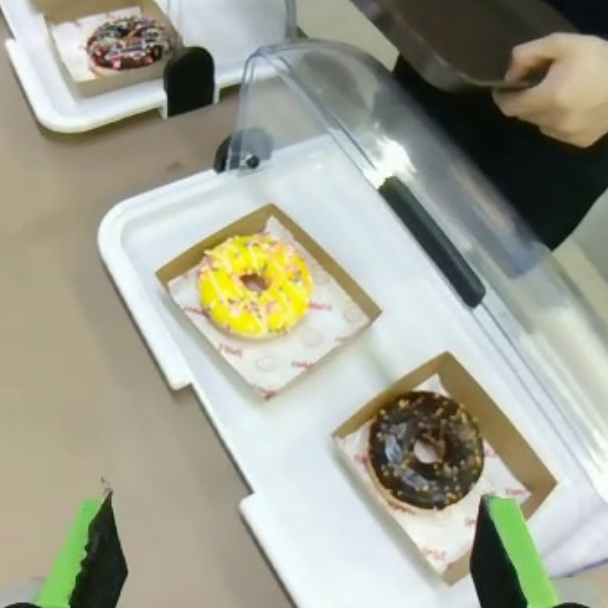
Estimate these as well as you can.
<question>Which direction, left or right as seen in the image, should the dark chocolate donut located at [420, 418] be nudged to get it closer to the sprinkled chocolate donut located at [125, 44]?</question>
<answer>left</answer>
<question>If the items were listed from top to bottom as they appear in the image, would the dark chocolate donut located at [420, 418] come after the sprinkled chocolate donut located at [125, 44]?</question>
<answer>yes</answer>
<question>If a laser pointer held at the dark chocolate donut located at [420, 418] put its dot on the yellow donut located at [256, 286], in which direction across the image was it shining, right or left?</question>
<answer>left</answer>
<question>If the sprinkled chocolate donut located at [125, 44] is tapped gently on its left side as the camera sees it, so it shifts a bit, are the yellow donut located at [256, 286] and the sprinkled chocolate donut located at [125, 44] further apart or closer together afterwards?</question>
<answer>closer together</answer>
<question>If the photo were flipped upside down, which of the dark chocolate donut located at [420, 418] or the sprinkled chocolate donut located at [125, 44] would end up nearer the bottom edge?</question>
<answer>the sprinkled chocolate donut</answer>
